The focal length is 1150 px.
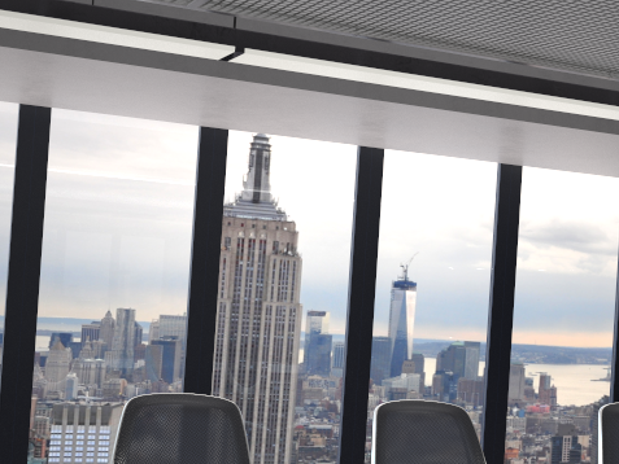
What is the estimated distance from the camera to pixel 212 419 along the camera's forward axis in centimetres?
391

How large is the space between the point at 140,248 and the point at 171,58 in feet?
7.12

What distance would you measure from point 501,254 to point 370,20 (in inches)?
213

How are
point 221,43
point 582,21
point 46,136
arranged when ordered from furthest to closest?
point 46,136, point 221,43, point 582,21

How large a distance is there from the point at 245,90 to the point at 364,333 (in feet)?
8.69

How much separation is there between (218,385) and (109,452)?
0.82m

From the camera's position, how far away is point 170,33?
4.39 m

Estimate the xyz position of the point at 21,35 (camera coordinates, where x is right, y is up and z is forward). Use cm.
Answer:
(-128, 87, 522)

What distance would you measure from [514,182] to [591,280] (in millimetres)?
1024

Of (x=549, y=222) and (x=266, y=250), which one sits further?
(x=549, y=222)

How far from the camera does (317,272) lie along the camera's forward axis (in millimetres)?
7878

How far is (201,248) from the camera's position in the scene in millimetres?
7549

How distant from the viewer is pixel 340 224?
26.1ft

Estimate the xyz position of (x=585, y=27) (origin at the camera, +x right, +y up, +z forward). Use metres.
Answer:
(0.75, 0.56, 3.13)

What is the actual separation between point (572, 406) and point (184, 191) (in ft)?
11.3

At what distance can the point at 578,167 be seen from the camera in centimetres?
816

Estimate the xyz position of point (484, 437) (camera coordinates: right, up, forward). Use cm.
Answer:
(129, -151, 835)

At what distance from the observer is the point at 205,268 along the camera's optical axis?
7556 millimetres

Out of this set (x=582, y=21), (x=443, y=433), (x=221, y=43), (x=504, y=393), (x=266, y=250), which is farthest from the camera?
(x=504, y=393)

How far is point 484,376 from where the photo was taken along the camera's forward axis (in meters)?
8.38

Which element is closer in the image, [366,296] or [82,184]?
[82,184]

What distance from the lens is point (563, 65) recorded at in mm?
3606

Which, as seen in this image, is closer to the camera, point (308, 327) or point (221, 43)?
point (221, 43)
